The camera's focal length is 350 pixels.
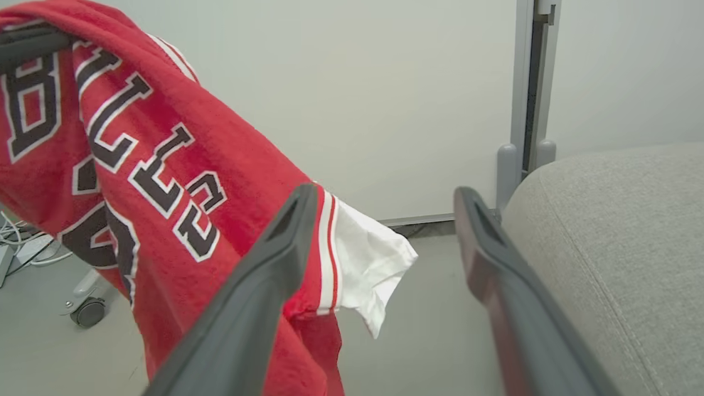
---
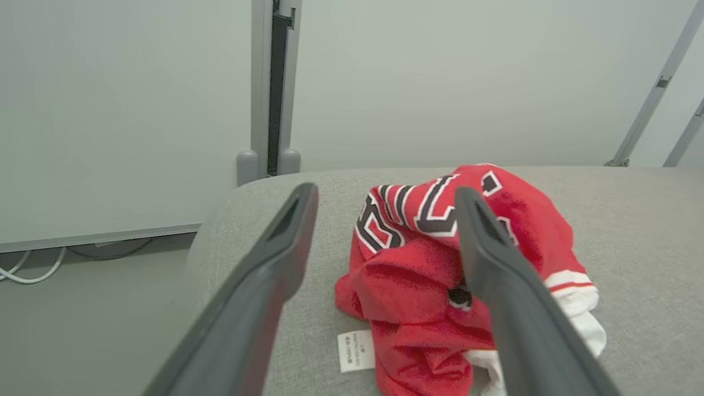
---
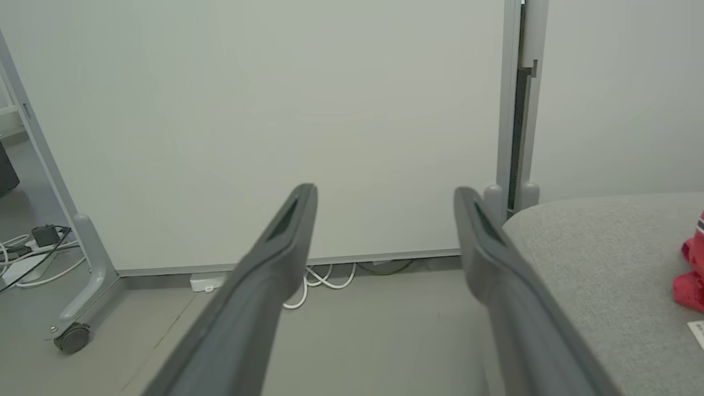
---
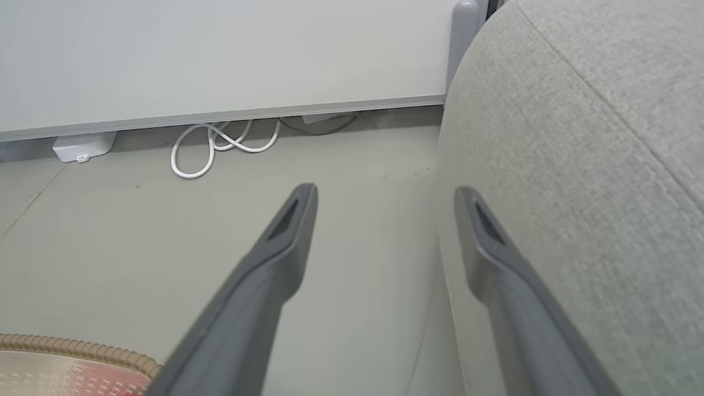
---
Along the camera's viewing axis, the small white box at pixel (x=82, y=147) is 684 mm out.
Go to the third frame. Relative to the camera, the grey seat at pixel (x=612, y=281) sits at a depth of 297 mm.
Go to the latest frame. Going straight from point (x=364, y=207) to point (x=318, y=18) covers 291 mm.
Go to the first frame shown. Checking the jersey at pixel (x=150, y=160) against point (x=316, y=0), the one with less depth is the jersey at pixel (x=150, y=160).
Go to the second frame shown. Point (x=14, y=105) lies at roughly 517 mm from the camera.
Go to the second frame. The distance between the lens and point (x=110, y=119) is 568 mm.
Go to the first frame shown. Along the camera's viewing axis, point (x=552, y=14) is 550 mm out.
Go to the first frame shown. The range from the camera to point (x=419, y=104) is 660 mm.
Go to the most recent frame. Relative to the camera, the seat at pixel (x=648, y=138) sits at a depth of 110 mm.
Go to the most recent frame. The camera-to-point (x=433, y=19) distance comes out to 506 mm.
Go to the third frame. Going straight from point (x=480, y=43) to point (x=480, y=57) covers 24 mm.
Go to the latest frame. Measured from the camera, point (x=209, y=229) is 547 mm away.
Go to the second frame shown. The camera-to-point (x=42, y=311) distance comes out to 616 mm.
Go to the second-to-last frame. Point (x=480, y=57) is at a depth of 612 mm.
